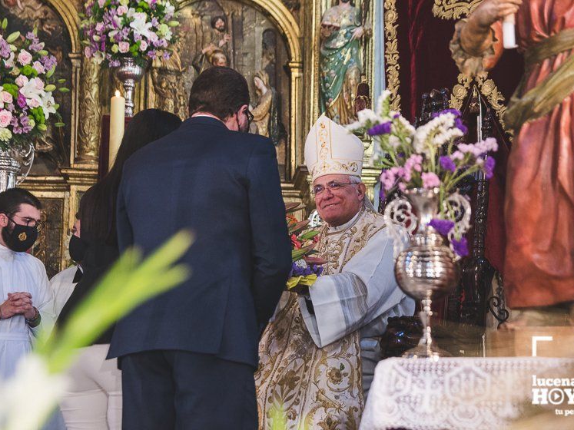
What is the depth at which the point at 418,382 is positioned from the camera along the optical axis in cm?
246

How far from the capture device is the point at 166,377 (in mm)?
2571

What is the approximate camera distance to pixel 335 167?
4.27 meters

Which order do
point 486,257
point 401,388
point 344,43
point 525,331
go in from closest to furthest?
point 401,388 → point 525,331 → point 486,257 → point 344,43

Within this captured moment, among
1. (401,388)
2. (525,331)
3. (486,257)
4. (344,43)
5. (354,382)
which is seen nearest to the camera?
(401,388)

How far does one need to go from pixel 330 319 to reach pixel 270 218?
46.6 inches

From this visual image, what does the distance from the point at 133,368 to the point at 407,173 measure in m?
1.13

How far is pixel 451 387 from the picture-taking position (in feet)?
7.90

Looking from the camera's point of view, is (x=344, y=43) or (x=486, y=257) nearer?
(x=486, y=257)

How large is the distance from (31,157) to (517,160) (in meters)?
4.31

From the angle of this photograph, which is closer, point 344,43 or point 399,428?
point 399,428

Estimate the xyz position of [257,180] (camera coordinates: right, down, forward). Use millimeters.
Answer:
(-94, -107, 2606)

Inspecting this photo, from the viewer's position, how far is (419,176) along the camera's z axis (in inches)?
114

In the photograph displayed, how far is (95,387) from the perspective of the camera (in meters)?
3.19

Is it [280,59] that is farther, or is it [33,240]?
[280,59]

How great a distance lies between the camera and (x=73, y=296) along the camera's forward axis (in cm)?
317

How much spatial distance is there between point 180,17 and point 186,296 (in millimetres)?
5421

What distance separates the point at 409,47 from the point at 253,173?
3370mm

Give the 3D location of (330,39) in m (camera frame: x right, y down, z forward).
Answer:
(0.37, -1.47, 6.96)

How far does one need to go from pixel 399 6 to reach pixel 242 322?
3.82 metres

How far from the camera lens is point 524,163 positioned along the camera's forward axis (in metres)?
3.24

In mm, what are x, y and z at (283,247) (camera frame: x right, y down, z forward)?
(-10, 103, 2631)

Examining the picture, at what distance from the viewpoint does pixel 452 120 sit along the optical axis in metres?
2.94
